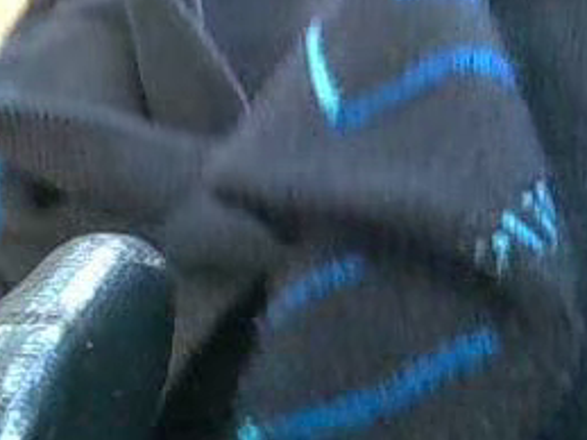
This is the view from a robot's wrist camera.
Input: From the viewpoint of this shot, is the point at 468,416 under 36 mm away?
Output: no
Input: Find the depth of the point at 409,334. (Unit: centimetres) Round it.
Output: In camera coordinates, the point at 409,334 has a depth of 8 cm.
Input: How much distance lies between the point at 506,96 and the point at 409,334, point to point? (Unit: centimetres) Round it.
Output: The estimated distance from the point at 409,334 to the point at 506,96 is 2 cm.
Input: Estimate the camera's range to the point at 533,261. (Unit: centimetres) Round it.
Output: The point at 533,261 lies at roughly 8 cm from the camera.
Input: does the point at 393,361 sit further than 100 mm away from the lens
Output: no
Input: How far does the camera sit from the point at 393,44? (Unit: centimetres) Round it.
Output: The point at 393,44 lies at roughly 9 cm from the camera.
